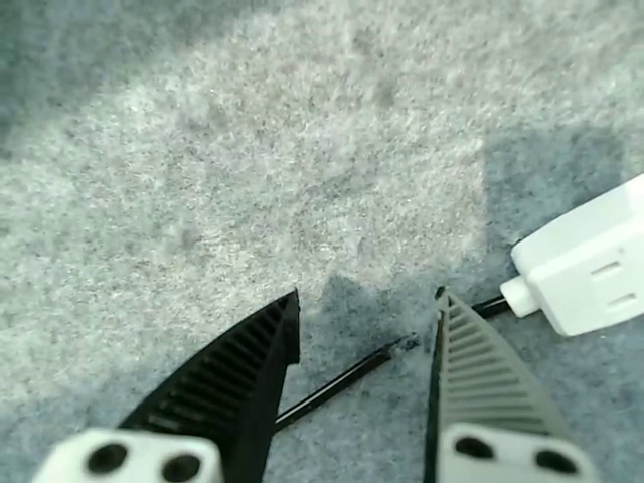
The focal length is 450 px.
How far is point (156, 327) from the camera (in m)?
0.152
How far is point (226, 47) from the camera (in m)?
0.117
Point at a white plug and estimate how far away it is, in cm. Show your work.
Pixel: (580, 267)
Edges: (563, 216), (619, 322)
Apparent size = sqrt((619 - 563)**2 + (322 - 216)**2) = 120 px
Physical size ~ 3.2 cm
Depth = focal length * physical size / apparent size = 450 * 3.2 / 120 = 12.0 cm
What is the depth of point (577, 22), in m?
0.112
